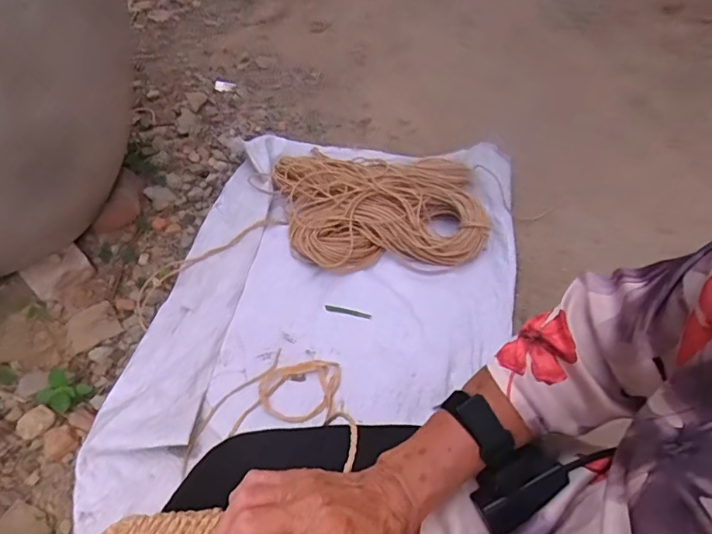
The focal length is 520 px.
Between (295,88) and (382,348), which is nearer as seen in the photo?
(382,348)

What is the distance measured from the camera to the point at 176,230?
125.5 centimetres

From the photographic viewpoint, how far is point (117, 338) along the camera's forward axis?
1.048m

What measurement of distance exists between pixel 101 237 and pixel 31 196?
0.944 feet

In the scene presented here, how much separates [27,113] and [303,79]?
1.080 metres

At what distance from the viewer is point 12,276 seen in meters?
1.123

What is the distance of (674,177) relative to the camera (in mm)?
1323

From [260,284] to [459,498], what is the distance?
31.97 inches

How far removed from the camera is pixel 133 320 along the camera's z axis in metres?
1.077

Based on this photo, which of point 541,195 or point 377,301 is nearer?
point 377,301

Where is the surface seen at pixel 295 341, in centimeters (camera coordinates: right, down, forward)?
(-12.3, 15.3, 106.0)

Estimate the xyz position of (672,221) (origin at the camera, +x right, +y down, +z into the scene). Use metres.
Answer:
(0.755, -0.108, 1.239)

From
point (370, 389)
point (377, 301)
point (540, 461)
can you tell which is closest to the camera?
point (540, 461)

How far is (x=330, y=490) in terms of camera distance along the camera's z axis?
1.145ft

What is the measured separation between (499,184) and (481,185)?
0.045 meters

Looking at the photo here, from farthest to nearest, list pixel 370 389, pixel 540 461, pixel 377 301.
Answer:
pixel 377 301
pixel 370 389
pixel 540 461

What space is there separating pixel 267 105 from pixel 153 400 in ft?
3.456

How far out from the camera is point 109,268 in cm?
117.9

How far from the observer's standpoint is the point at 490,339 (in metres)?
1.043

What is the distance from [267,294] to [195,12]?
4.851 ft

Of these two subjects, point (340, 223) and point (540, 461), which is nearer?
point (540, 461)

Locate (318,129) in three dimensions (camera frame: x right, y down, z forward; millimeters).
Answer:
(-114, -417, 1572)

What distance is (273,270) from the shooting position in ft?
3.848
